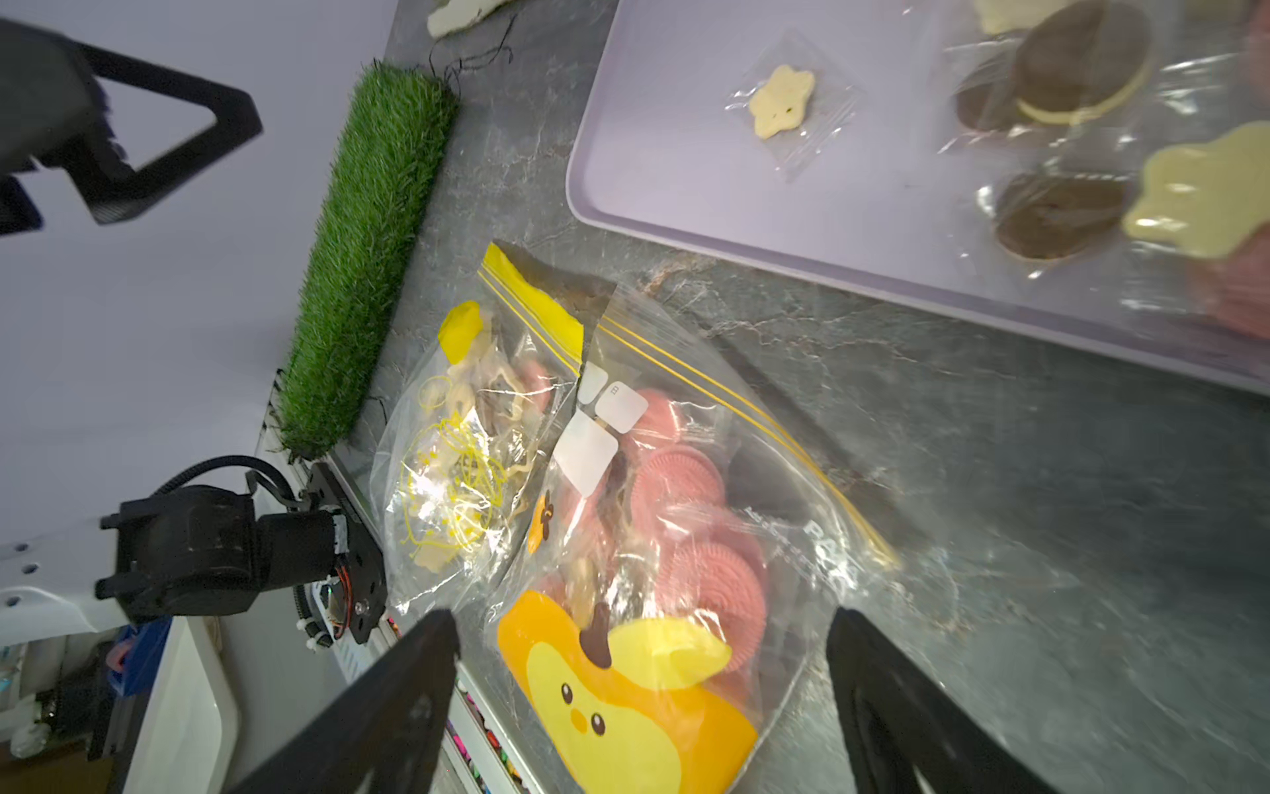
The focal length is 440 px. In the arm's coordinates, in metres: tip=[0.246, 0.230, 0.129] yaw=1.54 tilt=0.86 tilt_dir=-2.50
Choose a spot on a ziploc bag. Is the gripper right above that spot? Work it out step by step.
Ziploc bag: pixel (659, 605)
Spot straight below the gripper: (793, 559)
Gap right in the picture ≈ -0.044 m
Gap up in the picture ≈ -0.017 m
Picture right, in the arm's axes = (cos(yaw), sin(yaw)) = (cos(1.54), sin(1.54)) = (0.031, 1.000)
Picture up, in the arm's axes = (-sin(yaw), cos(yaw)) = (-1.000, 0.031)
Move = gap right × picture right + gap up × picture up = -0.044 × (0.031, 1.000) + (-0.017) × (-1.000, 0.031) = (0.016, -0.045) m
Goal = tip + move = (0.246, 0.230) + (0.016, -0.045) = (0.262, 0.185) m
Distance to move = √(0.016² + (-0.045)²) = 0.048 m
Lined up (within 0.02 m)? 0.048 ≥ 0.02, so no
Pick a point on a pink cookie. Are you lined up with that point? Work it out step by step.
Pink cookie: pixel (677, 475)
Spot straight below the gripper: (793, 559)
Gap right in the picture ≈ -0.045 m
Gap up in the picture ≈ 0.031 m
Picture right, in the arm's axes = (cos(yaw), sin(yaw)) = (cos(1.54), sin(1.54)) = (0.031, 1.000)
Picture up, in the arm's axes = (-sin(yaw), cos(yaw)) = (-1.000, 0.031)
Move = gap right × picture right + gap up × picture up = -0.045 × (0.031, 1.000) + 0.031 × (-1.000, 0.031) = (-0.032, -0.044) m
Goal = tip + move = (0.246, 0.230) + (-0.032, -0.044) = (0.214, 0.186) m
Distance to move = √((-0.032)² + (-0.044)²) = 0.054 m
Lined up (within 0.02 m)? 0.054 ≥ 0.02, so no
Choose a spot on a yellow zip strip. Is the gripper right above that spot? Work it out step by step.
Yellow zip strip: pixel (870, 533)
Spot straight below the gripper: (793, 559)
Gap right in the picture ≈ 0.028 m
Gap up in the picture ≈ 0.011 m
Picture right, in the arm's axes = (cos(yaw), sin(yaw)) = (cos(1.54), sin(1.54)) = (0.031, 1.000)
Picture up, in the arm's axes = (-sin(yaw), cos(yaw)) = (-1.000, 0.031)
Move = gap right × picture right + gap up × picture up = 0.028 × (0.031, 1.000) + 0.011 × (-1.000, 0.031) = (-0.010, 0.028) m
Goal = tip + move = (0.246, 0.230) + (-0.010, 0.028) = (0.236, 0.258) m
Distance to move = √((-0.010)² + 0.028²) = 0.030 m
Lined up (within 0.02 m)? 0.030 ≥ 0.02, so no
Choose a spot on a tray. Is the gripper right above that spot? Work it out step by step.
Tray: pixel (672, 177)
Spot straight below the gripper: (793, 559)
Gap right in the picture ≈ -0.059 m
Gap up in the picture ≈ 0.182 m
Picture right, in the arm's axes = (cos(yaw), sin(yaw)) = (cos(1.54), sin(1.54)) = (0.031, 1.000)
Picture up, in the arm's axes = (-sin(yaw), cos(yaw)) = (-1.000, 0.031)
Move = gap right × picture right + gap up × picture up = -0.059 × (0.031, 1.000) + 0.182 × (-1.000, 0.031) = (-0.184, -0.053) m
Goal = tip + move = (0.246, 0.230) + (-0.184, -0.053) = (0.062, 0.177) m
Distance to move = √((-0.184)² + (-0.053)²) = 0.191 m
Lined up (within 0.02 m)? 0.191 ≥ 0.02, so no
